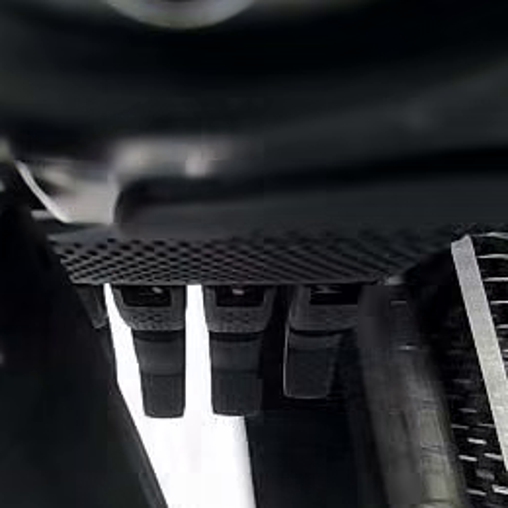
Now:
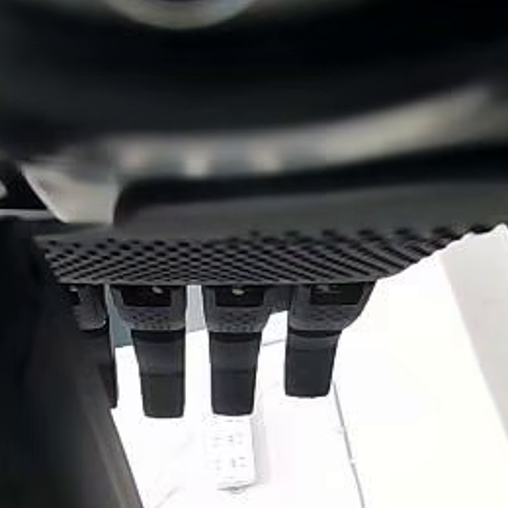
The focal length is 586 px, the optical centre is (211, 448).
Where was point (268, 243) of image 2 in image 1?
on the gripper
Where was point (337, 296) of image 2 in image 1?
on the gripper
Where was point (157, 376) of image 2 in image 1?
on the gripper
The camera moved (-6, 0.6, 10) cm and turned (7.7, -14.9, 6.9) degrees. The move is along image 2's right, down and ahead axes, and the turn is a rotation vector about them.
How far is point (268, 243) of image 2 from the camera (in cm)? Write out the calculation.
Same point in image 1: it moves with the camera, so can't triangulate
Estimated depth ~ 7.5 cm
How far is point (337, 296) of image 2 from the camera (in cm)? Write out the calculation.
Same point in image 1: it moves with the camera, so can't triangulate
Estimated depth ~ 12.9 cm
